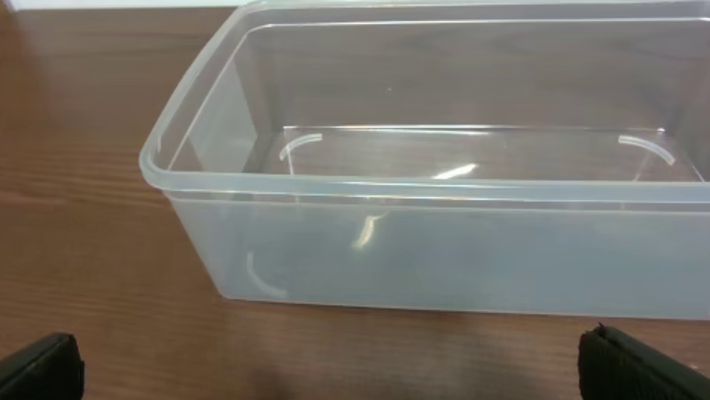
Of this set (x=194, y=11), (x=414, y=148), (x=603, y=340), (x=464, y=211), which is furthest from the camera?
(x=194, y=11)

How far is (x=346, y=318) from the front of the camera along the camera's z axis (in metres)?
0.261

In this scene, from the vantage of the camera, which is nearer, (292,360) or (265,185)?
(265,185)

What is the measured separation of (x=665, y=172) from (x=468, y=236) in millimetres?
204

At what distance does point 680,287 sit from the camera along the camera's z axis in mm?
229

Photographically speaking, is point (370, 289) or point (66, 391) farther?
point (370, 289)

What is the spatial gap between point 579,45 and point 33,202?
1.299 ft

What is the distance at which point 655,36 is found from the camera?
12.41 inches

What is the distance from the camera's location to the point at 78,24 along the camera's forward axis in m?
0.577

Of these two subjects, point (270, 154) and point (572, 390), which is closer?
point (572, 390)

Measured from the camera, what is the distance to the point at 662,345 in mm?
240

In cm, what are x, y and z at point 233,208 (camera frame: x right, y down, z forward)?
(-5.1, 0.3, 20.6)

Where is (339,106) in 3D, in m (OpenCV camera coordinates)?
(-0.012, -0.072, 0.373)

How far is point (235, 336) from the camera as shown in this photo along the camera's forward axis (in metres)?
0.256

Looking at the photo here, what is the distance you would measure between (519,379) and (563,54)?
8.61 inches

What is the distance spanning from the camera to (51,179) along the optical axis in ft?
1.184

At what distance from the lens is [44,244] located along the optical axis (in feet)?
1.021

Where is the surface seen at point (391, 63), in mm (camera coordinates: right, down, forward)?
(26, -97, 346)

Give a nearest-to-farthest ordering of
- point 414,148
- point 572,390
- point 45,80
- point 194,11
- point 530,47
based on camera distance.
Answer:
point 572,390, point 530,47, point 414,148, point 45,80, point 194,11

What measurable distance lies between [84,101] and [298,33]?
0.239 metres

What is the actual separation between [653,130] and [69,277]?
41.0 cm

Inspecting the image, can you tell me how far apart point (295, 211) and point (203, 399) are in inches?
4.12

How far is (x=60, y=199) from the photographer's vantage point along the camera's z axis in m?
0.344
